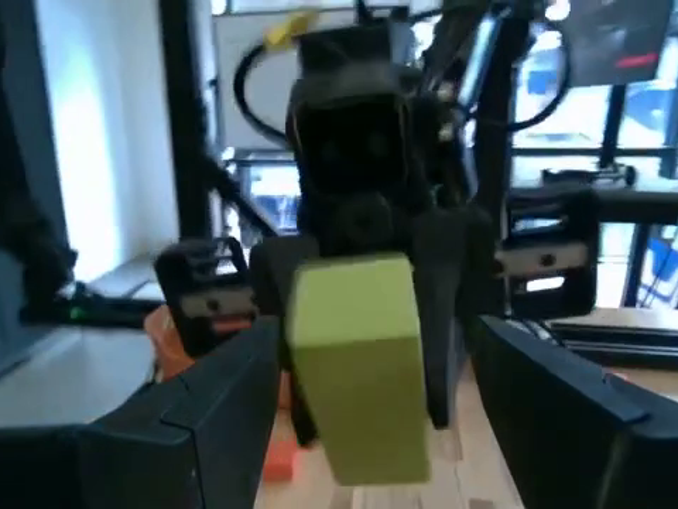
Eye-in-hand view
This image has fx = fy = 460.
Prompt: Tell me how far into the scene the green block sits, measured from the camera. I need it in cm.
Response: 10.4 cm

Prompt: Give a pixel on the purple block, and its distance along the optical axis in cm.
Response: not in frame

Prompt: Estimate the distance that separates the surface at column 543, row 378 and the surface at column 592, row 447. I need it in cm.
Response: 1.4 cm

